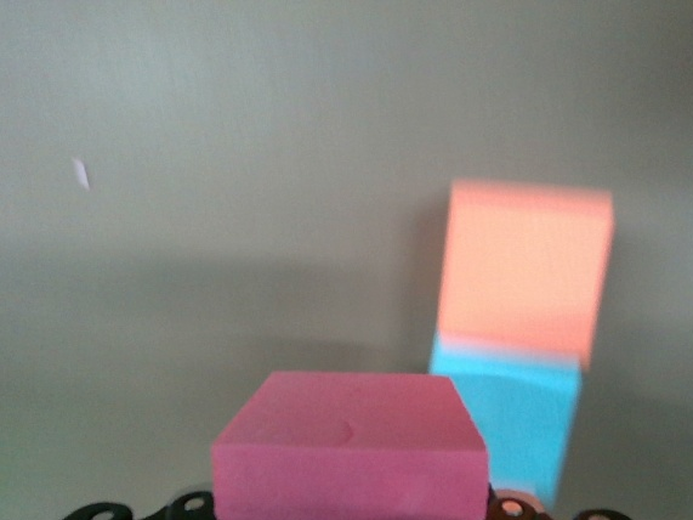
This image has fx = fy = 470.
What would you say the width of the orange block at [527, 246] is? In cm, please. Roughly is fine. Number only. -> 6
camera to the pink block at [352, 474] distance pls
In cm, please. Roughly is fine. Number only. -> 10
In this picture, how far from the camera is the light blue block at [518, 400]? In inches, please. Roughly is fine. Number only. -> 7
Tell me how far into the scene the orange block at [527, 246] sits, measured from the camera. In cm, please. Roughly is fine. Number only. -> 18
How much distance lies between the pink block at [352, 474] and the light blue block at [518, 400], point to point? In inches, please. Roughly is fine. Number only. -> 4
